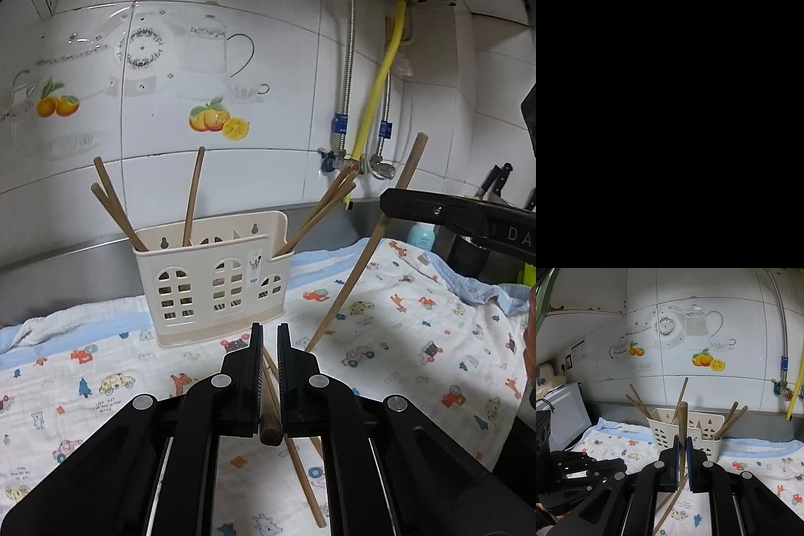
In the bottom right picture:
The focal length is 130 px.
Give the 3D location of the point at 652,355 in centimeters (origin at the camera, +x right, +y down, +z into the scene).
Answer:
(-6.0, -15.6, 40.5)

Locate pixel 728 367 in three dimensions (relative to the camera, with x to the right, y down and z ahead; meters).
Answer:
(0.170, -0.103, 0.339)

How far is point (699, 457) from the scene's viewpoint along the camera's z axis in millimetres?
89

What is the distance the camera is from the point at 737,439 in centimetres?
38.4

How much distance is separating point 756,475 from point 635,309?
0.648m

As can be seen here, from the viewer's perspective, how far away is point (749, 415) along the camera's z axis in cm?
34.5

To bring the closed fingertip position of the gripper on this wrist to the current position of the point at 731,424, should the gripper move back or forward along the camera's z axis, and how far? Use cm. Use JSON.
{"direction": "forward", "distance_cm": 8.9}

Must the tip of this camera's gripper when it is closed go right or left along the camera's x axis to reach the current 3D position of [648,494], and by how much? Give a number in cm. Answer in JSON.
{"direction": "left", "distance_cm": 2.5}

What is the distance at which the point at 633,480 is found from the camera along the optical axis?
0.069 meters

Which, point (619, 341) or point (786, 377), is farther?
point (619, 341)

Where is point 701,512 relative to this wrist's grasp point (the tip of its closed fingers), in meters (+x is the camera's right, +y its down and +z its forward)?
(0.053, 0.205, 0.069)

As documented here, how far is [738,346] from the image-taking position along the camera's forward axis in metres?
0.301

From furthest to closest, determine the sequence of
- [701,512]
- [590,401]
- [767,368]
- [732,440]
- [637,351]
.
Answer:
[590,401], [637,351], [732,440], [767,368], [701,512]

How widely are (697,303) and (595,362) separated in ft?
1.615

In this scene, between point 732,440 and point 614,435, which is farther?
point 614,435

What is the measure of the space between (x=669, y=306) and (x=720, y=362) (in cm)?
23.9

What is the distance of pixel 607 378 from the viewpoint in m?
0.517

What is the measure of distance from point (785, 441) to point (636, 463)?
0.557 meters

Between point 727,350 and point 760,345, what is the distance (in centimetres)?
10.7

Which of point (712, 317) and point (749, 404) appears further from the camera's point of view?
point (749, 404)

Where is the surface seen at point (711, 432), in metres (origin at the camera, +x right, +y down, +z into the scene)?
(0.115, 0.085, 0.332)

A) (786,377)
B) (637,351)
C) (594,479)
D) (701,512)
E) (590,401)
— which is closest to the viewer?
(594,479)

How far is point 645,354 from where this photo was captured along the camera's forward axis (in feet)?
1.351

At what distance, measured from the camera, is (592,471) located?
0.438 ft

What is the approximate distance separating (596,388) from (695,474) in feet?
2.132

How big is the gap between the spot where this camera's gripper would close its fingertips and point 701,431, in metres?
0.235

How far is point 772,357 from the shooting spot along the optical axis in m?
0.270
